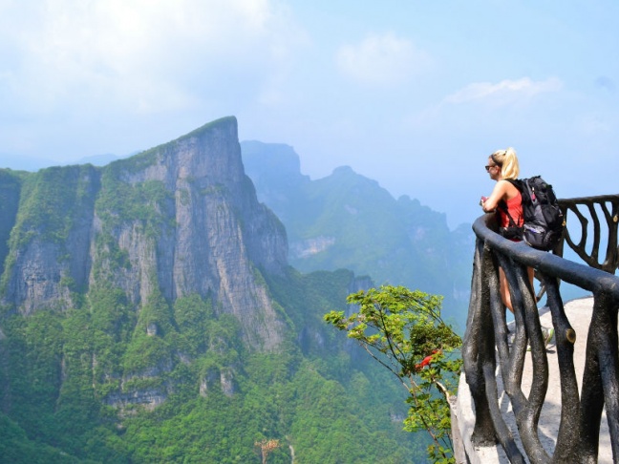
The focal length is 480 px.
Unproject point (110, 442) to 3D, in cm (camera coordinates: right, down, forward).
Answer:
(-2757, 2918, 6758)

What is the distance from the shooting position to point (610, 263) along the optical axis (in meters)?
5.99

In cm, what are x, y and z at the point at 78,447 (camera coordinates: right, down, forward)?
(-3041, 2843, 6444)

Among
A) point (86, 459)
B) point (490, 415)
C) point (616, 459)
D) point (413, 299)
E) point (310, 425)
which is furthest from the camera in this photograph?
point (310, 425)

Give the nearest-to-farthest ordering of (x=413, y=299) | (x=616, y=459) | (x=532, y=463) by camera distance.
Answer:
(x=616, y=459), (x=532, y=463), (x=413, y=299)

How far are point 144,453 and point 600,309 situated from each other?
7529cm

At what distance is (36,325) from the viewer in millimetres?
78370

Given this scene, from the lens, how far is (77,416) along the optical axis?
69550 millimetres

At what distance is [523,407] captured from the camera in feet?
6.47

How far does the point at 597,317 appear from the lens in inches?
54.5

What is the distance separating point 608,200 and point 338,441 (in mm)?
75020

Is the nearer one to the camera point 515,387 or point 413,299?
point 515,387

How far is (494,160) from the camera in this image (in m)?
4.05

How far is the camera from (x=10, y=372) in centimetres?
7054

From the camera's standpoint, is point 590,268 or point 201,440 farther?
point 201,440

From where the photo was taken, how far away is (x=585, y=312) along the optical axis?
5.18 m

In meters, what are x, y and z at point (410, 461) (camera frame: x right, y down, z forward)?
(15.69, 35.69, 74.92)

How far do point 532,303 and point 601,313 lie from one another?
55cm

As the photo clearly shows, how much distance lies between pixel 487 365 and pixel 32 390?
81.8 m

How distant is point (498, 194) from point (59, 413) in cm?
7834

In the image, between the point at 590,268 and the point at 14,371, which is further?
the point at 14,371

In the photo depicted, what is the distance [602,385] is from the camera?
1.42 meters

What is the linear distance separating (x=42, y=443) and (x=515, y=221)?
230 feet
